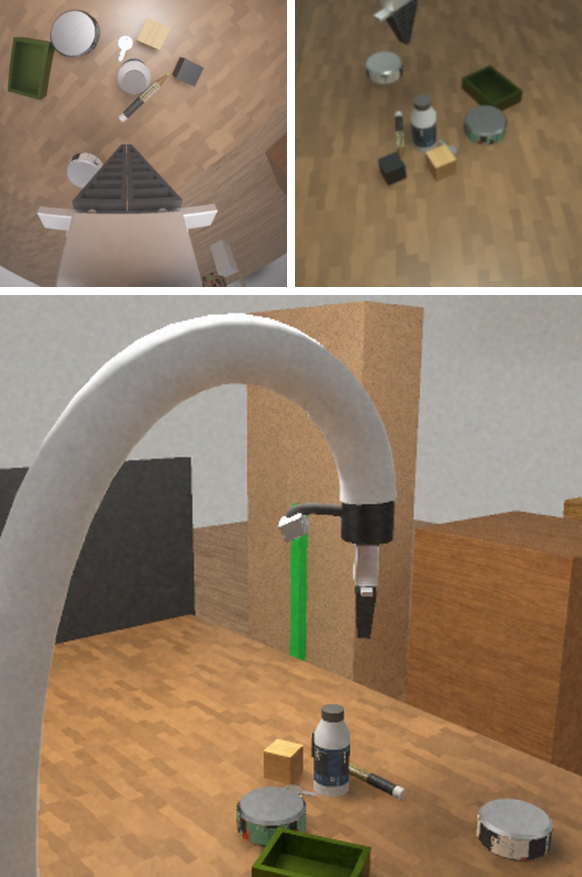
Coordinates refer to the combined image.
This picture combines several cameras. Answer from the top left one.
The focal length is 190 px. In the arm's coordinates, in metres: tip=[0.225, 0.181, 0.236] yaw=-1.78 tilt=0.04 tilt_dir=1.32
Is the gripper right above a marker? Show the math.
Marker: at (143, 98)
Spot straight below the gripper: (129, 89)
Error right in the image ≈ 0.024 m
Error up in the image ≈ -0.013 m
Image right, in the arm's axes = (cos(yaw), sin(yaw)) = (cos(-1.78), sin(-1.78)) = (-0.208, -0.978)
Image up, in the arm's axes = (-sin(yaw), cos(yaw)) = (0.978, -0.208)
Move = error right × image right + error up × image up = 0.024 × (-0.208, -0.978) + (-0.013) × (0.978, -0.208) = (-0.018, -0.021) m
New position = tip + move = (0.225, 0.181) + (-0.018, -0.021) = (0.207, 0.160) m
Length of the move = √((-0.018)² + (-0.021)²) = 0.028 m
Lined up (within 0.02 m)? 0.028 ≥ 0.02, so no
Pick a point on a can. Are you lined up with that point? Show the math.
Can: at (75, 33)
Spot straight below the gripper: (129, 89)
Error right in the image ≈ -0.089 m
Error up in the image ≈ 0.108 m
Image right, in the arm's axes = (cos(yaw), sin(yaw)) = (cos(-1.78), sin(-1.78)) = (-0.208, -0.978)
Image up, in the arm's axes = (-sin(yaw), cos(yaw)) = (0.978, -0.208)
Move = error right × image right + error up × image up = -0.089 × (-0.208, -0.978) + 0.108 × (0.978, -0.208) = (0.124, 0.065) m
New position = tip + move = (0.225, 0.181) + (0.124, 0.065) = (0.349, 0.246) m
Length of the move = √(0.124² + 0.065²) = 0.140 m
Lined up (within 0.02 m)? 0.140 ≥ 0.02, so no
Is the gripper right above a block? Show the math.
Block: at (187, 71)
Spot straight below the gripper: (129, 89)
Error right in the image ≈ 0.098 m
Error up in the image ≈ 0.042 m
Image right, in the arm's axes = (cos(yaw), sin(yaw)) = (cos(-1.78), sin(-1.78)) = (-0.208, -0.978)
Image up, in the arm's axes = (-sin(yaw), cos(yaw)) = (0.978, -0.208)
Move = error right × image right + error up × image up = 0.098 × (-0.208, -0.978) + 0.042 × (0.978, -0.208) = (0.021, -0.105) m
New position = tip + move = (0.225, 0.181) + (0.021, -0.105) = (0.246, 0.076) m
Length of the move = √(0.021² + (-0.105)²) = 0.107 m
Lined up (within 0.02 m)? 0.107 ≥ 0.02, so no
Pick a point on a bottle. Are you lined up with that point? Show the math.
Bottle: at (133, 77)
Spot straight below the gripper: (129, 89)
Error right in the image ≈ 0.006 m
Error up in the image ≈ 0.043 m
Image right, in the arm's axes = (cos(yaw), sin(yaw)) = (cos(-1.78), sin(-1.78)) = (-0.208, -0.978)
Image up, in the arm's axes = (-sin(yaw), cos(yaw)) = (0.978, -0.208)
Move = error right × image right + error up × image up = 0.006 × (-0.208, -0.978) + 0.043 × (0.978, -0.208) = (0.041, -0.015) m
New position = tip + move = (0.225, 0.181) + (0.041, -0.015) = (0.266, 0.166) m
Length of the move = √(0.041² + (-0.015)²) = 0.044 m
Lined up (within 0.02 m)? 0.044 ≥ 0.02, so no
